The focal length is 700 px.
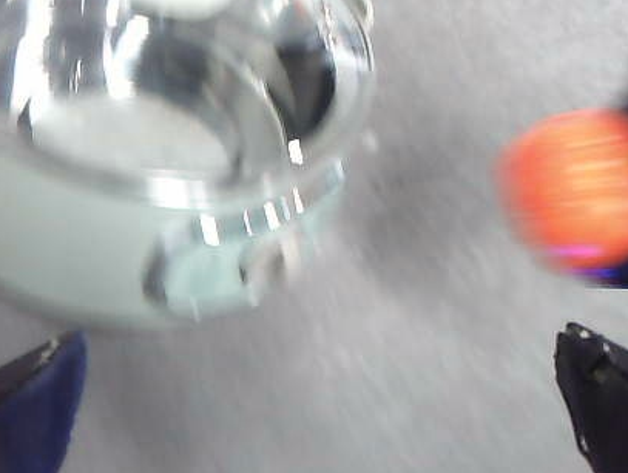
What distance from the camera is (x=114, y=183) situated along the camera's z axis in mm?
298

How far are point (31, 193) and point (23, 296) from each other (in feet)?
0.307

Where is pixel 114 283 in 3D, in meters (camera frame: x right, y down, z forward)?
(-0.100, 0.024, 0.355)

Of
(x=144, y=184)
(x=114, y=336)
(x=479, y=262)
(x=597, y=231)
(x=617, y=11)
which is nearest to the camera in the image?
(x=597, y=231)

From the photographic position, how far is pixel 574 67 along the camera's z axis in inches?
28.69

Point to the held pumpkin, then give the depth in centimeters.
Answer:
[587, 190], 28.1 centimeters

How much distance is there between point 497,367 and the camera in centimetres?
47.9

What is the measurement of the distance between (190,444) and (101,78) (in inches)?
9.99

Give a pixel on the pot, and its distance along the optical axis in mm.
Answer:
[51, 207], 316 mm

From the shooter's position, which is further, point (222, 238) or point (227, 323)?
point (227, 323)

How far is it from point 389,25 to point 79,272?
0.434 m

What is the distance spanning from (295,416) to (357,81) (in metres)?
0.198

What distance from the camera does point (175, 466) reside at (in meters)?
0.381

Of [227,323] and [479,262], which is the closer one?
[227,323]

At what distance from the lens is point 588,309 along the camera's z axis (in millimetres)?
535

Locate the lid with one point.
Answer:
(128, 6)

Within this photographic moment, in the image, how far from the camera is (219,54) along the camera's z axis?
1.543ft

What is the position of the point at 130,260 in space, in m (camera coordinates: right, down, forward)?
(-0.088, 0.011, 0.336)

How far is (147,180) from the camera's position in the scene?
303 millimetres

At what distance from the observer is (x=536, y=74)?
27.45 inches
